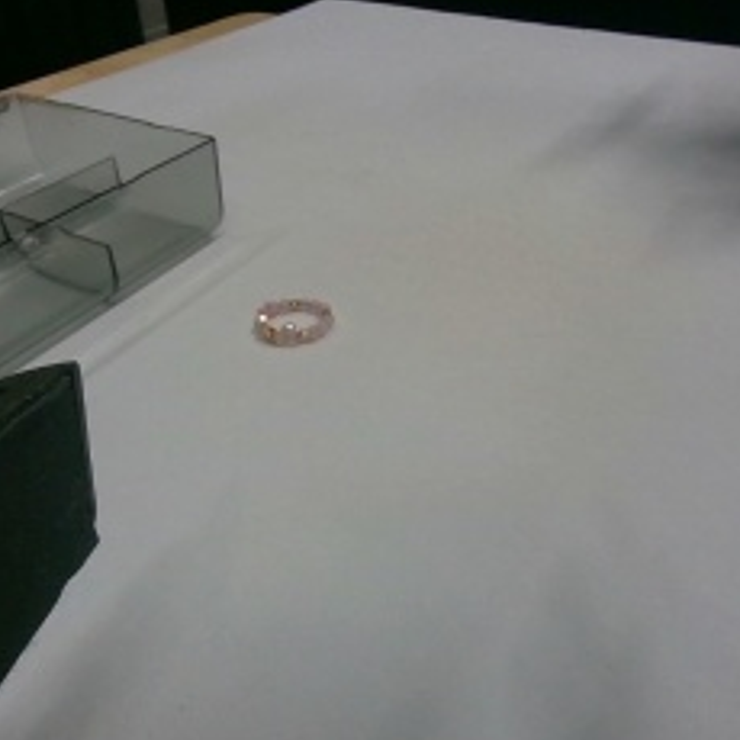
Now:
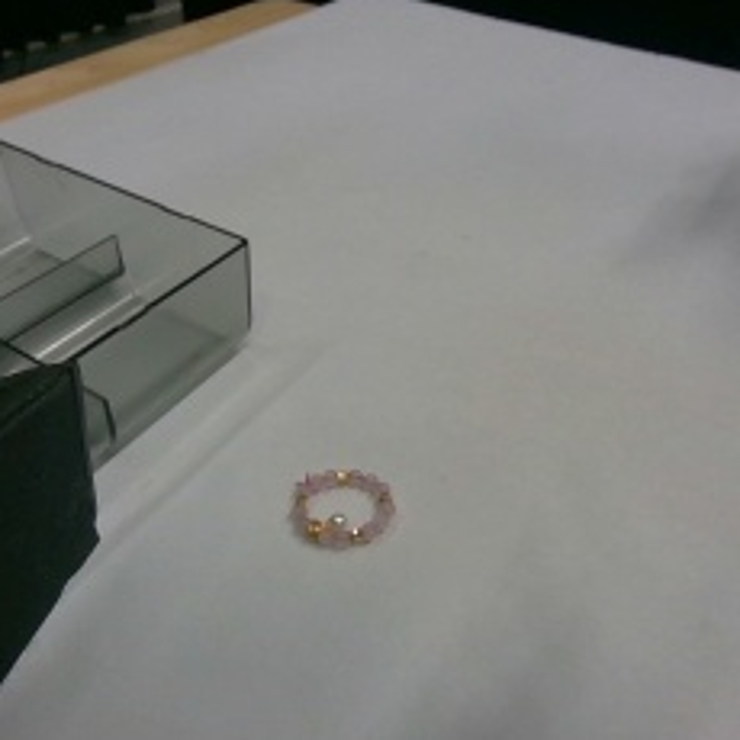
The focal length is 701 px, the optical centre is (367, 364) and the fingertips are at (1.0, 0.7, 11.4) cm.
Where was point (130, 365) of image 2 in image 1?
[128, 245]
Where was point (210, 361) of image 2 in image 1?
[191, 243]
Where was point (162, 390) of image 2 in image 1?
[154, 261]
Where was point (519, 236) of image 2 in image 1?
[448, 156]
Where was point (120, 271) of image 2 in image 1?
[118, 185]
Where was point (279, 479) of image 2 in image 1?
[244, 311]
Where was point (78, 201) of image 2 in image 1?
[82, 134]
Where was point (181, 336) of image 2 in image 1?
[166, 229]
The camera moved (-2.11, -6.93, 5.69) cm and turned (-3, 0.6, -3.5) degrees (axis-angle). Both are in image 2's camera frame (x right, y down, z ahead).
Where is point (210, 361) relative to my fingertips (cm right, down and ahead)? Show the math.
Match in image 1: (191, 243)
Lens distortion: small
With the camera's turn undone = (191, 243) rotated by (3, -0.6, 3.5) degrees = (190, 194)
Disparity in y = 194 - 361 = -167 px
Pixels from centre = 194 - 364 = -170 px
Depth = (focal length * move down - pixels from centre * move ahead) / disparity = (701 * (-6.93) - (-170) * 5.69) / (-167) = (-4857.93 - (-967.3)) / (-167) = -3890.63 / (-167) = 23.3 cm
Right of the camera = (x - centre x) * depth / focal length = (210 - 367) * 23.3 / 701 = -5.2 cm
Down from the camera = (y - centre y) * depth / focal length = (361 - 364) * 23.3 / 701 = -0.1 cm
From the fingertips = (right, down, depth) - fingertips = (-5.2, -0.1, 23.3) - (1.0, 0.7, 11.4) = (-6.2, -0.8, 11.9) cm
Would the fingertips close on that exact spot? no
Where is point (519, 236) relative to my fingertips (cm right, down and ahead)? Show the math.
Match in image 1: (448, 156)
Lens distortion: small
With the camera's turn undone = (448, 156) rotated by (3, -0.6, 3.5) degrees = (456, 121)
Disparity in y = 121 - 236 = -115 px
Pixels from centre = 121 - 364 = -243 px
Depth = (focal length * move down - pixels from centre * move ahead) / disparity = (701 * (-6.93) - (-243) * 5.69) / (-115) = (-4857.93 - (-1382.67)) / (-115) = -3475.26 / (-115) = 30.2 cm
Right of the camera = (x - centre x) * depth / focal length = (519 - 367) * 30.2 / 701 = 6.5 cm
Down from the camera = (y - centre y) * depth / focal length = (236 - 364) * 30.2 / 701 = -5.5 cm
From the fingertips = (right, down, depth) - fingertips = (6.5, -5.5, 30.2) - (1.0, 0.7, 11.4) = (5.5, -6.2, 18.8) cm
Would the fingertips close on that exact spot? no
